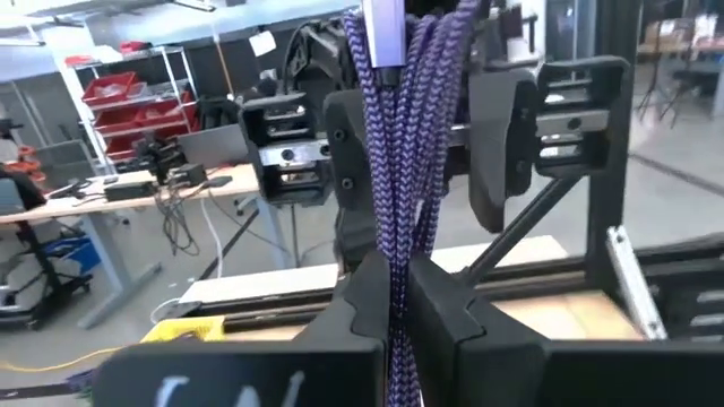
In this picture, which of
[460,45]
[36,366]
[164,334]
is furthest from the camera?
[36,366]

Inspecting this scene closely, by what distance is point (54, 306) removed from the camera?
7.899 ft

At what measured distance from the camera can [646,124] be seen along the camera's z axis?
13.375 ft

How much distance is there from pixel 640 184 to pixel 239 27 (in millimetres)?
4451

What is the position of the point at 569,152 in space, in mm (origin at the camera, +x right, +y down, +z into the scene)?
(108, -29, 191)

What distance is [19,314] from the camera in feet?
7.374

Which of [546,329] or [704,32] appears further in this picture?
[704,32]

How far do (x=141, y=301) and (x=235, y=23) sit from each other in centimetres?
345.9

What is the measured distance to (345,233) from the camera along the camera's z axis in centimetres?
52.6

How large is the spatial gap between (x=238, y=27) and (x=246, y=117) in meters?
4.941

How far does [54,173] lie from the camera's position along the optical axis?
11.514ft

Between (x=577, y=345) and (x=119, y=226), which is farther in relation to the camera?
(x=119, y=226)

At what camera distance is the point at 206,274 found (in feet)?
8.645

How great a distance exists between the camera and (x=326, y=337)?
59 millimetres

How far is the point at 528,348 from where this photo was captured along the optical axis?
0.040 m

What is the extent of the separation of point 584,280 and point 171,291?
258.7 centimetres

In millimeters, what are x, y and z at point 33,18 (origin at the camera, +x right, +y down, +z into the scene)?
(-3838, -2176, 4206)
